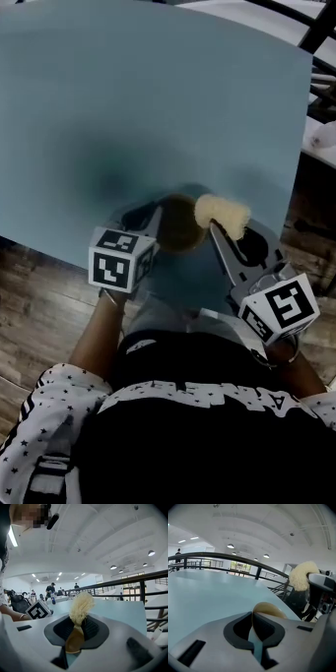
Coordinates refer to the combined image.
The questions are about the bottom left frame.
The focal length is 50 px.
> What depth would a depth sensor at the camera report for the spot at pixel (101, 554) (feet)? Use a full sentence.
The camera is separated from the spot at pixel (101, 554) by 12.7 feet.
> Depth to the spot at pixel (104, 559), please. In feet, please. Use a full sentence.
The spot at pixel (104, 559) has a depth from the camera of 15.0 feet.
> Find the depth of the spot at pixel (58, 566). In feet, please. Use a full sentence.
The depth of the spot at pixel (58, 566) is 8.6 feet.
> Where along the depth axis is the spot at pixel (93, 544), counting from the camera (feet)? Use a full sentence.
Looking through the camera, the spot at pixel (93, 544) is about 8.8 feet away.
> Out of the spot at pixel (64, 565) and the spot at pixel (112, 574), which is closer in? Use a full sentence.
Comparing the spot at pixel (64, 565) and the spot at pixel (112, 574), the smaller distance from the camera belongs to the spot at pixel (64, 565).
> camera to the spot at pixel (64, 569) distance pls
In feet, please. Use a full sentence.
The spot at pixel (64, 569) is at a depth of 9.4 feet.
